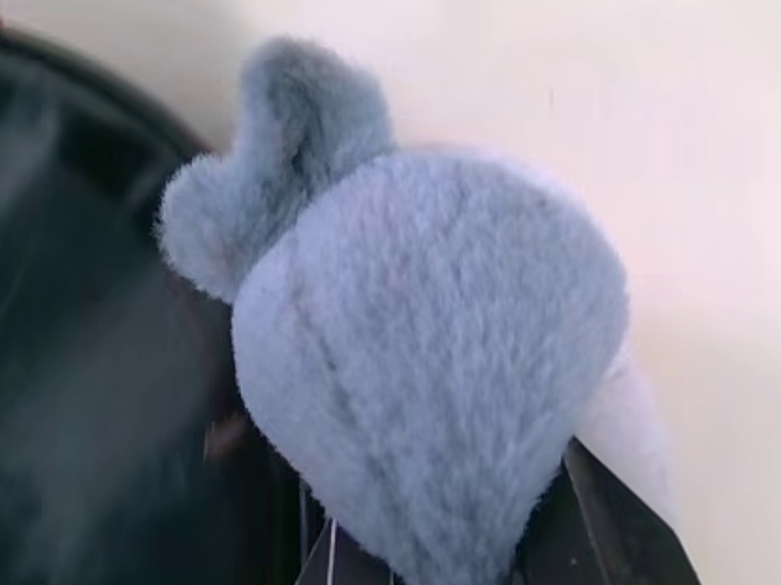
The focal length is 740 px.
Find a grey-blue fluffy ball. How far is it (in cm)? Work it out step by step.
Location: (422, 392)
Endpoints: (298, 470), (615, 254)
Apparent span = sqrt((615 - 298)^2 + (470 - 254)^2) = 384 px
True span: about 3.7 cm
Distance from the camera = focal length * true span / apparent span = 740 * 3.7 / 384 = 7.1 cm
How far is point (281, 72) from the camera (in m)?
0.081
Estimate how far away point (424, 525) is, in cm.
6.7
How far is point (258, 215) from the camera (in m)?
0.080
